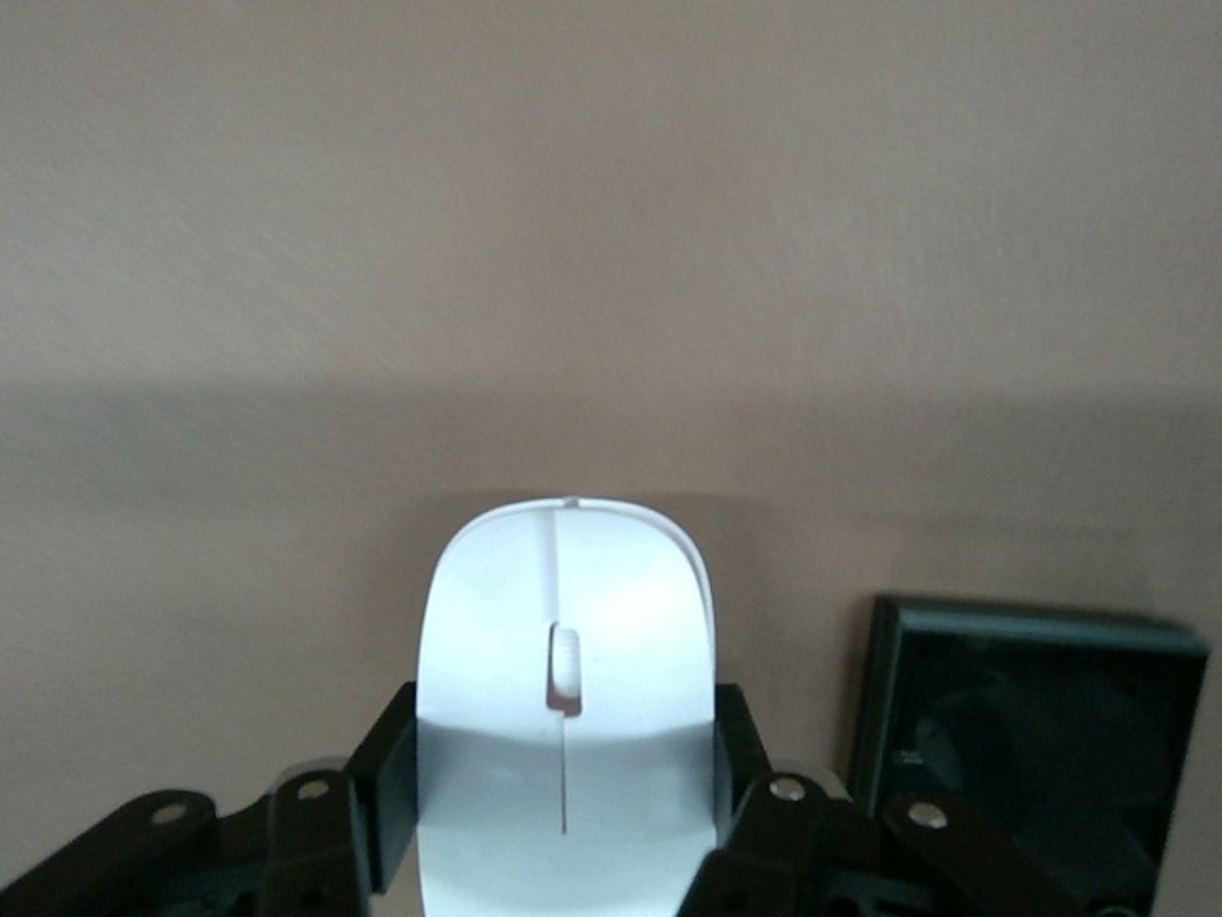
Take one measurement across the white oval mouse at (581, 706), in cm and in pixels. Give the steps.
True size ≈ 5.7 cm
Edge pixels: (417, 708), (713, 705)
Size in pixels = sqrt((713 - 417)^2 + (708 - 705)^2) = 296 px
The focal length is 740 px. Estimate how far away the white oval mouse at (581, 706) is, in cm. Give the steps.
Distance from the camera = focal length * true size / size in pixels = 740 * 5.7 / 296 = 14.2 cm
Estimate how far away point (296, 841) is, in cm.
9.8
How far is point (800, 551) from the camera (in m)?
0.177
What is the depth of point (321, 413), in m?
0.174
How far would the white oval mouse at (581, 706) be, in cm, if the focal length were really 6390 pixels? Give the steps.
Distance from the camera = focal length * true size / size in pixels = 6390 * 5.7 / 296 = 123.1 cm
